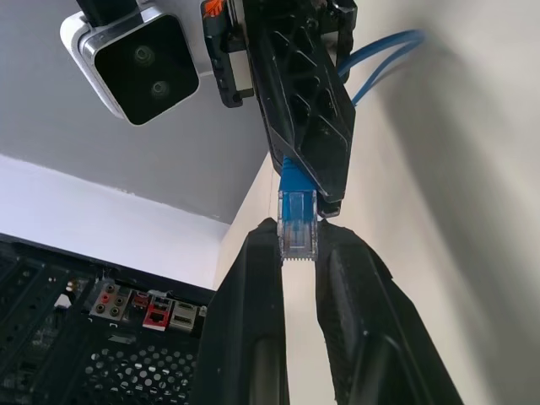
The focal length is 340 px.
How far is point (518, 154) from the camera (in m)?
0.142
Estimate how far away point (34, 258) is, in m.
0.287
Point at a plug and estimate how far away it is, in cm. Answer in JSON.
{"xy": [297, 223], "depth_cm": 9.1}
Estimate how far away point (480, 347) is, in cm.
13.0
